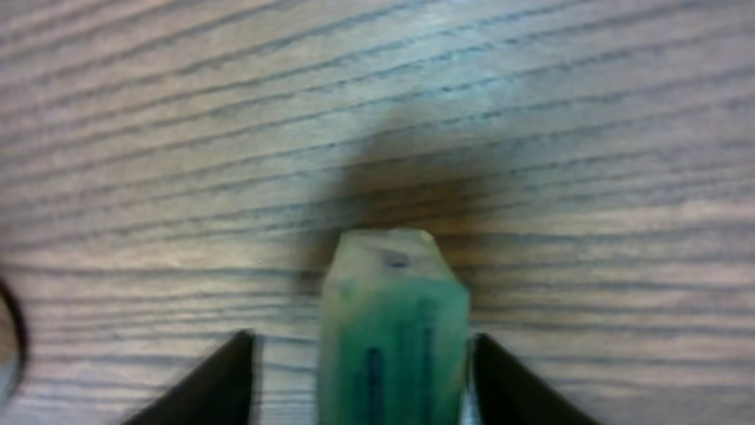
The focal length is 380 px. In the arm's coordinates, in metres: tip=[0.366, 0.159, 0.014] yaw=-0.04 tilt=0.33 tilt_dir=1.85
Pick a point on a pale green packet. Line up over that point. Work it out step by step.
Pale green packet: at (394, 294)
Where the gripper would land: (373, 351)
Error right in the image: about 0.006 m
Error up in the image: about 0.022 m
Image right, in the arm's axes = (cos(yaw), sin(yaw)) = (cos(-0.04), sin(-0.04)) = (0.999, -0.040)
Image up, in the arm's axes = (-sin(yaw), cos(yaw)) = (0.040, 0.999)
Move = error right * image right + error up * image up = 0.006 * (0.999, -0.040) + 0.022 * (0.040, 0.999) = (0.007, 0.022) m
Target = tip + move = (0.366, 0.159) + (0.007, 0.022) = (0.373, 0.181) m
Distance to move = sqrt(0.007^2 + 0.022^2) = 0.023 m
Lined up already (within 0.02 m)? 0.023 >= 0.02, so no
